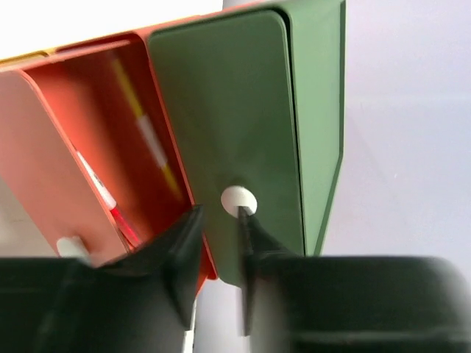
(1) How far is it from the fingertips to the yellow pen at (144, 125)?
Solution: About 124 millimeters
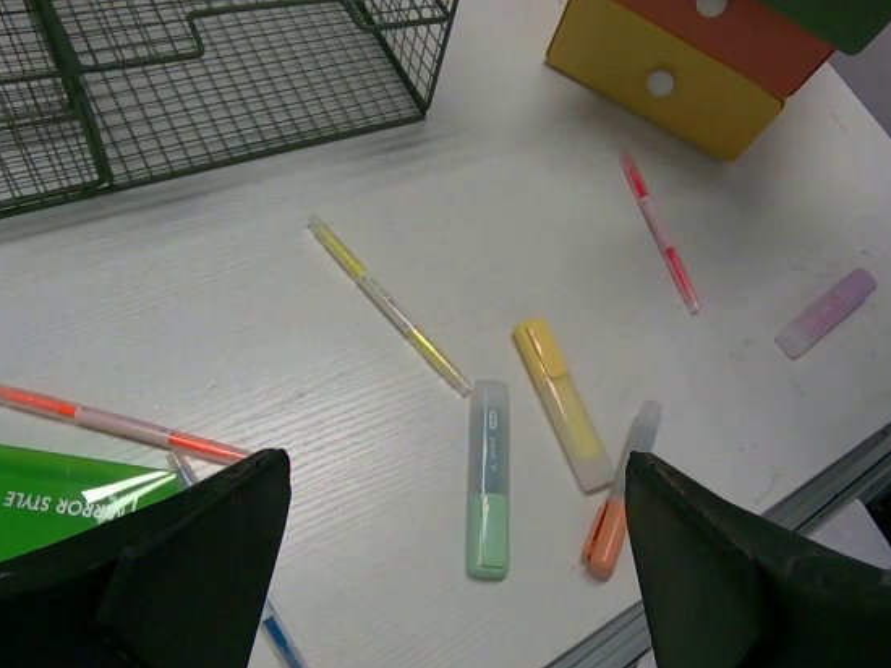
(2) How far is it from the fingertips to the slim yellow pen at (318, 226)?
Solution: About 309 millimeters
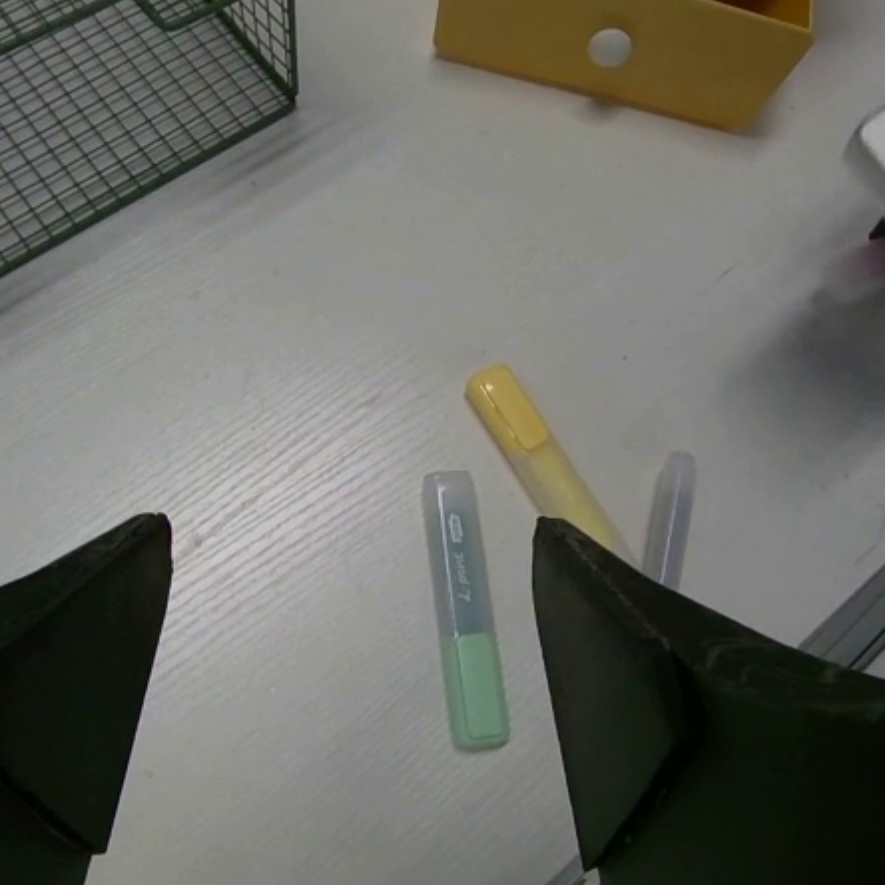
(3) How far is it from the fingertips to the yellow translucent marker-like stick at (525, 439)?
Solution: About 221 millimeters
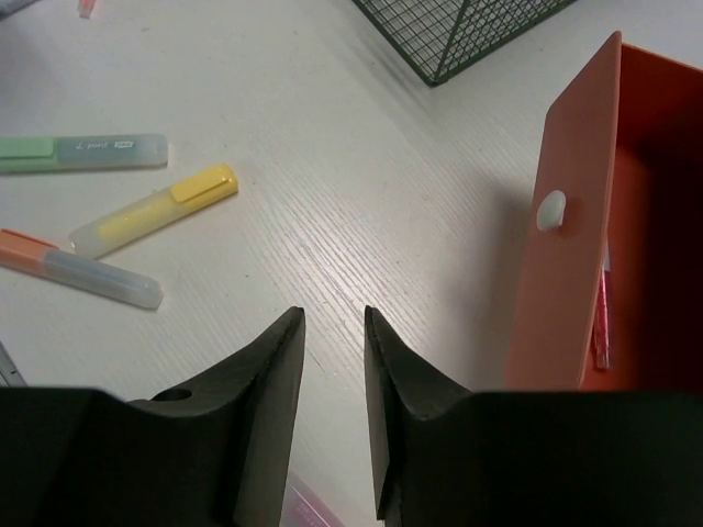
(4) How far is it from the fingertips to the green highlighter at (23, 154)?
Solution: About 282 millimeters
